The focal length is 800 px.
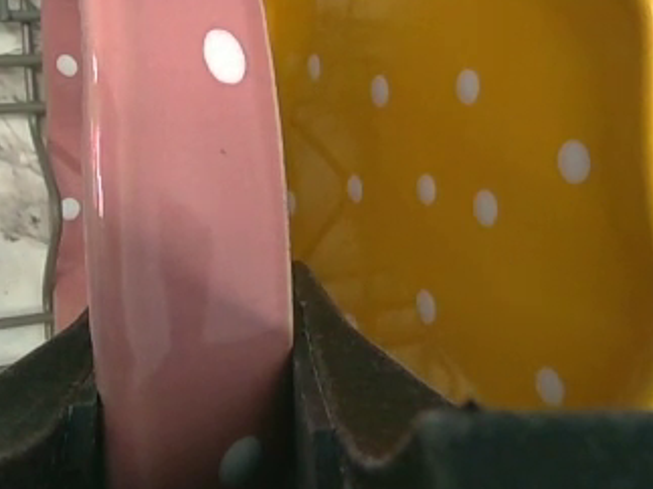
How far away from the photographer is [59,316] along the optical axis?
25.5 centimetres

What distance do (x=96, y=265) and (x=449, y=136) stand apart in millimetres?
114

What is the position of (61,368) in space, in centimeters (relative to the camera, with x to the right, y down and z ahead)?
(-3.1, 1.5, 9.2)

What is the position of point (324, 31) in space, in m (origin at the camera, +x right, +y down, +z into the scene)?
(-0.001, -0.063, 0.229)

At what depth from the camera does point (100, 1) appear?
0.086 m

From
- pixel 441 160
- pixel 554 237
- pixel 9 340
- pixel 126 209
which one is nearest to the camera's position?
pixel 126 209

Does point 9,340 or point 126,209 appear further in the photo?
point 9,340

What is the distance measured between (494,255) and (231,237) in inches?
3.56

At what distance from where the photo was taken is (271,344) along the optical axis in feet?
0.327

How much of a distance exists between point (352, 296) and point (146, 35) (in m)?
0.147

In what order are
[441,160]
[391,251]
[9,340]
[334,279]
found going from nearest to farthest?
[441,160]
[391,251]
[334,279]
[9,340]

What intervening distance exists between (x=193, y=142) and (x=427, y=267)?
112 millimetres

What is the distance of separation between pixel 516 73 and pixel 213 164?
0.087 metres

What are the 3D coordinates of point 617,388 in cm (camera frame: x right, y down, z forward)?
(4.7, 2.3, 13.6)

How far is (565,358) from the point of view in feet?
0.505

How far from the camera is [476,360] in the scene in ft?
0.596

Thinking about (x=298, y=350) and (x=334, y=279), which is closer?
(x=298, y=350)

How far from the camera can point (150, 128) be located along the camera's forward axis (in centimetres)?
8.8

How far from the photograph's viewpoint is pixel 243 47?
96 mm

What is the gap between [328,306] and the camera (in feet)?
0.381

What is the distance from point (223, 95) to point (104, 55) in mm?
15

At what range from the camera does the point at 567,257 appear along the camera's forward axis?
0.151 meters

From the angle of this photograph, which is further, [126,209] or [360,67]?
[360,67]
